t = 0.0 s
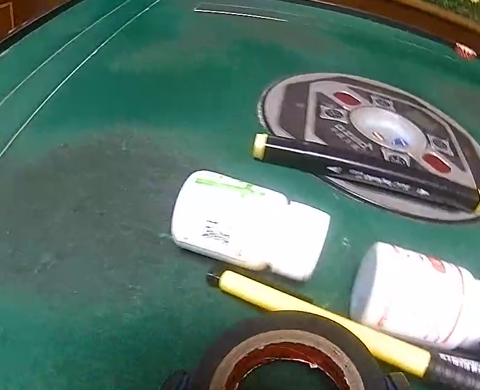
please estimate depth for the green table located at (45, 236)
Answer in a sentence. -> The depth is 164mm.
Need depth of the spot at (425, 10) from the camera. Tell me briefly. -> Approximately 1089mm.
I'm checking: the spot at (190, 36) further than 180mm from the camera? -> Yes
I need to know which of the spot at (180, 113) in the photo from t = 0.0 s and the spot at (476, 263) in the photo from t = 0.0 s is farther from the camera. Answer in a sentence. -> The spot at (180, 113) in the photo from t = 0.0 s is further.
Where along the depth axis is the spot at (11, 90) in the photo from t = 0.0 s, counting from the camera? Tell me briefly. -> About 276mm from the camera.
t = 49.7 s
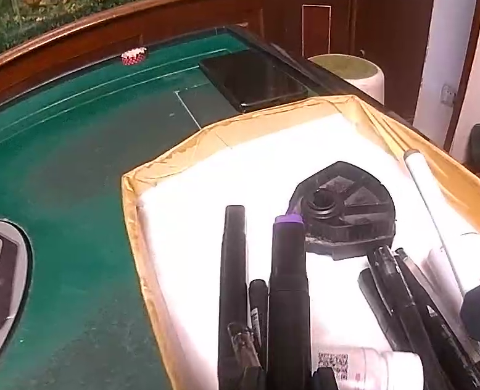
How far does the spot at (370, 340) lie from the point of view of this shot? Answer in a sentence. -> Its depth is about 171mm.
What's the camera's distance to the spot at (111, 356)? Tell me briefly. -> Depth: 187mm.
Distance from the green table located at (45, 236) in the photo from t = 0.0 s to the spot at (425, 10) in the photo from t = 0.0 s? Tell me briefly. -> ~1344mm
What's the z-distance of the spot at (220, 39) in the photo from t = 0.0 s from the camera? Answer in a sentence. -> I'd estimate 378mm.
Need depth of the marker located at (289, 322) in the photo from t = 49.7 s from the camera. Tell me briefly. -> Approximately 119mm.
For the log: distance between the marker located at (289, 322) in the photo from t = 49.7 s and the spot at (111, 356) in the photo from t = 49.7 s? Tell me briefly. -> roughly 120mm
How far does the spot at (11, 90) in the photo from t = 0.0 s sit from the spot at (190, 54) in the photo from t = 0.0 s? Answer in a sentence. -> The distance is about 162mm.
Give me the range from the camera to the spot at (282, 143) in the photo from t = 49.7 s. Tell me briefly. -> 274mm or so.
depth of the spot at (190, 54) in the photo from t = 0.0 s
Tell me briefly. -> Roughly 336mm.
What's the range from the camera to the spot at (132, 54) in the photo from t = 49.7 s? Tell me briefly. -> 540mm, roughly.
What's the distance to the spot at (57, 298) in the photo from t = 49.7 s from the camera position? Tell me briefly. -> Looks like 223mm.
